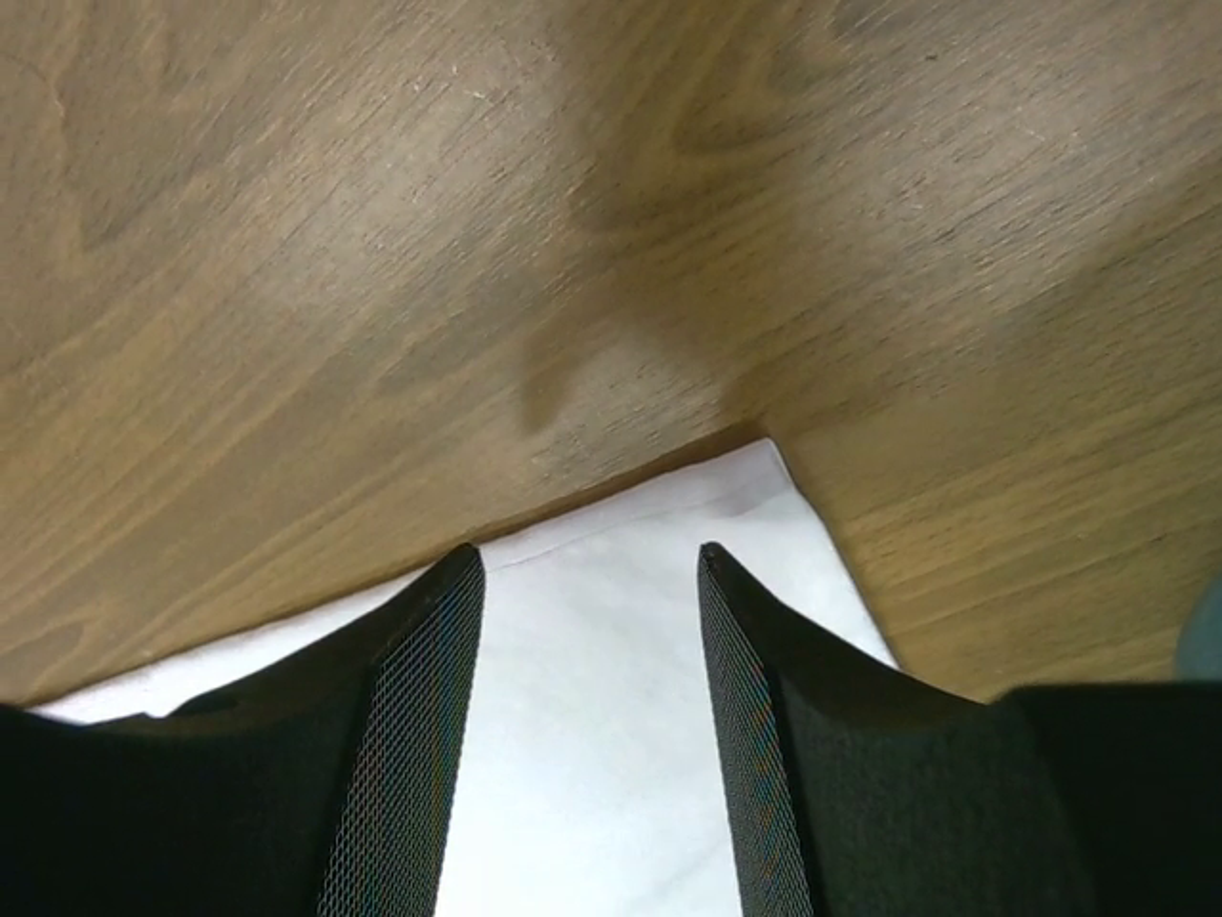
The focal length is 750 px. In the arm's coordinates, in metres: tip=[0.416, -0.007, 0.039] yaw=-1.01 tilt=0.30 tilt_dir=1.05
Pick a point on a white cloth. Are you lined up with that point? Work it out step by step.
White cloth: at (587, 797)
Spot straight below the gripper: (604, 486)
Error right in the picture ≈ -0.009 m
Error up in the picture ≈ -0.131 m
Picture right, in the arm's axes = (cos(yaw), sin(yaw)) = (cos(-1.01), sin(-1.01)) = (0.532, -0.847)
Picture up, in the arm's axes = (-sin(yaw), cos(yaw)) = (0.847, 0.532)
Move = error right × picture right + error up × picture up = -0.009 × (0.532, -0.847) + (-0.131) × (0.847, 0.532) = (-0.116, -0.062) m
Goal = tip + move = (0.416, -0.007) + (-0.116, -0.062) = (0.300, -0.069) m
Distance to move = √((-0.116)² + (-0.062)²) = 0.132 m
Lined up (within 0.02 m)? 0.132 ≥ 0.02, so no
